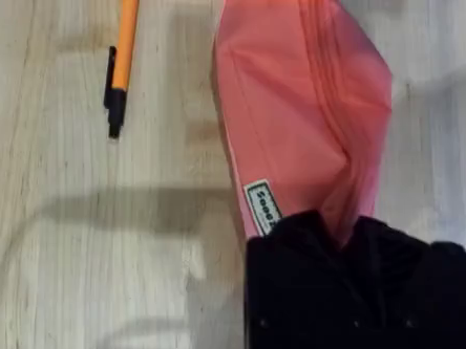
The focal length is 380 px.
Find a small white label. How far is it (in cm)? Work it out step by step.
Location: (261, 206)
Edges: (251, 211), (275, 202)
Apparent span = √((275 - 251)² + (211 - 202)²) = 26 px
Actual span ≈ 1.4 cm
Distance from the camera = focal length × actual span / apparent span = 380 × 1.4 / 26 = 20.5 cm
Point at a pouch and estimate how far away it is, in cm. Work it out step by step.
Location: (301, 115)
Edges: (223, 122), (387, 122)
Apparent span = 387 - 223 = 164 px
Actual span ≈ 9.0 cm
Distance from the camera = focal length × actual span / apparent span = 380 × 9.0 / 164 = 20.9 cm
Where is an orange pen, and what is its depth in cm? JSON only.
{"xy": [124, 52], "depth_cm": 26.0}
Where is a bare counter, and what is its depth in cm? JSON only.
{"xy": [42, 210], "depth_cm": 25.0}
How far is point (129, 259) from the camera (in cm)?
25.2
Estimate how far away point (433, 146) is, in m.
0.285
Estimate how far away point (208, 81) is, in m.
0.273
